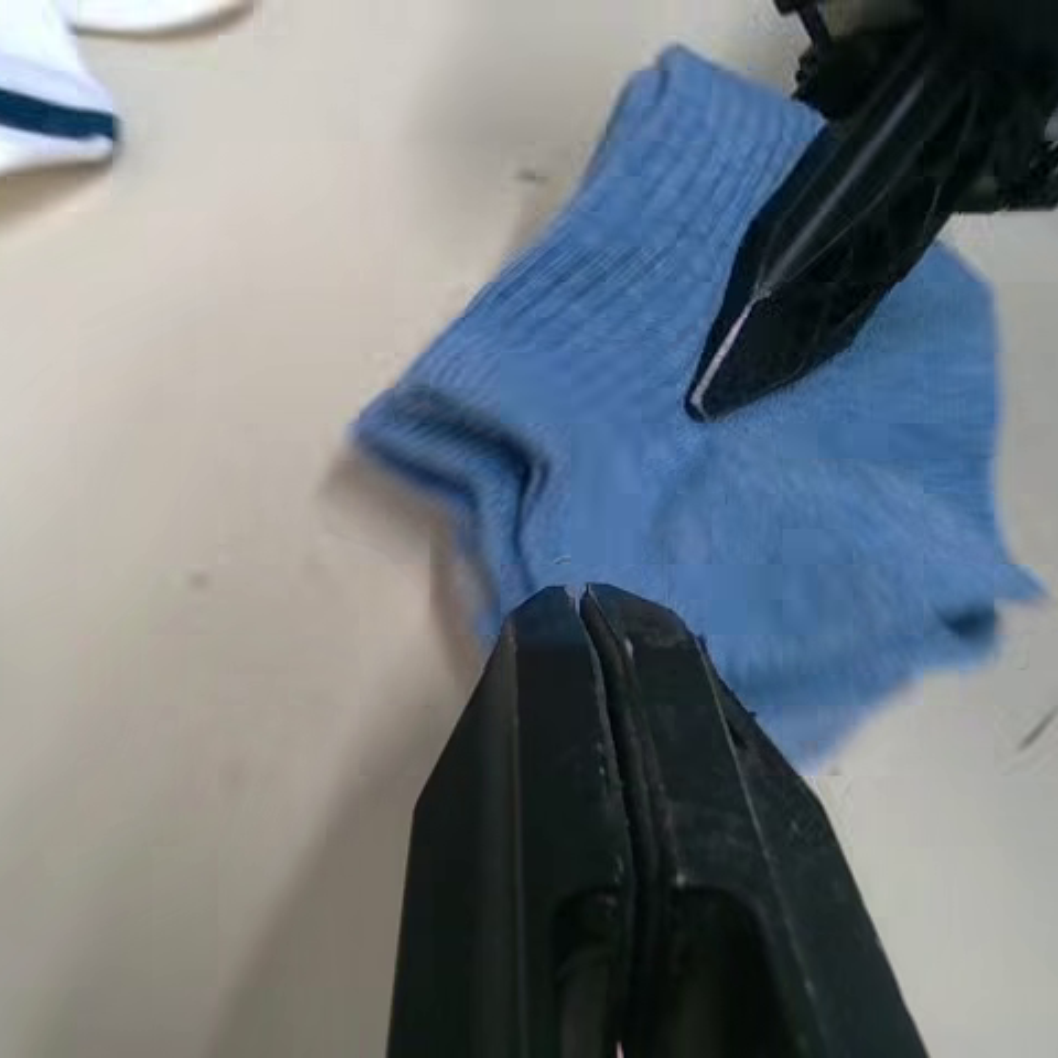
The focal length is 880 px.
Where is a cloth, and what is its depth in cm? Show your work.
Position in the image: (816, 530)
Edges: (512, 262), (989, 647)
Size in the image = √((989 - 512)² + (647 - 262)²) = 613 px
Actual size ≈ 10.6 cm
Distance = focal length × actual size / size in the image = 880 × 10.6 / 613 = 15.2 cm
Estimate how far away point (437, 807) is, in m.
0.066
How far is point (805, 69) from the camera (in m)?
0.172
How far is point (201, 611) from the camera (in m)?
0.124
